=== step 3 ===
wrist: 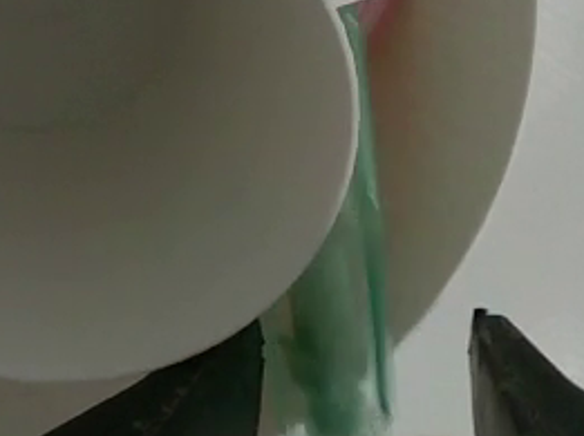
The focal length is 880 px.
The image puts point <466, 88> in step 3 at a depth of 156 mm.
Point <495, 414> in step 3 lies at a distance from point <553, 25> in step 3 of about 185 mm.
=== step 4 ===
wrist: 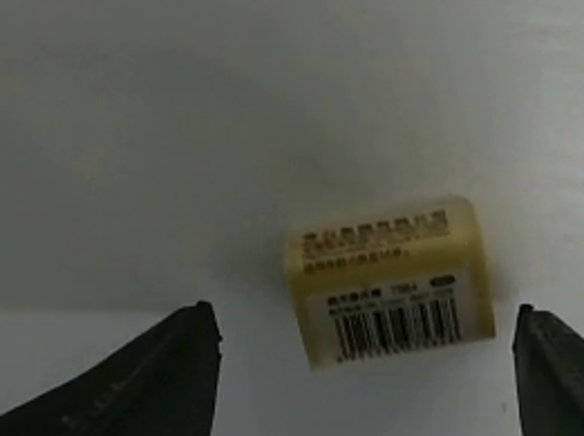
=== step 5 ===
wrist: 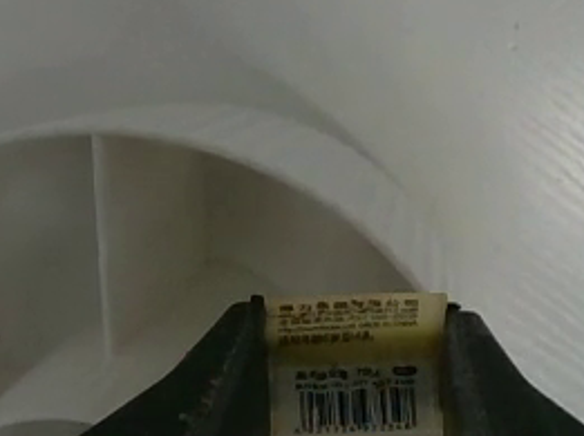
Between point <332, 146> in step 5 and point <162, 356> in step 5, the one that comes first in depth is point <162, 356> in step 5.
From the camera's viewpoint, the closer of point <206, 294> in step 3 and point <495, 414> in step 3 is point <495, 414> in step 3.
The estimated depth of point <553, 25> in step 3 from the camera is 256 mm.
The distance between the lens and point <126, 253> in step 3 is 131 mm.
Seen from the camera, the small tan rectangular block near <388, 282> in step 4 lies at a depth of 142 mm.
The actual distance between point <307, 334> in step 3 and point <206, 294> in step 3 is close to 26 mm.
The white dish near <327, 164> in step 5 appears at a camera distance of 231 mm.
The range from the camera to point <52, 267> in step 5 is 270 mm.
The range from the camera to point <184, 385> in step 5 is 109 mm.
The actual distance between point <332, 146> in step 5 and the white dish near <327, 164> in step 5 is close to 15 mm.
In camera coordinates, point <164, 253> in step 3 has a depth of 130 mm.
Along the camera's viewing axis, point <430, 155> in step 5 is 245 mm out.
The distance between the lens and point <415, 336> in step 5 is 140 mm.
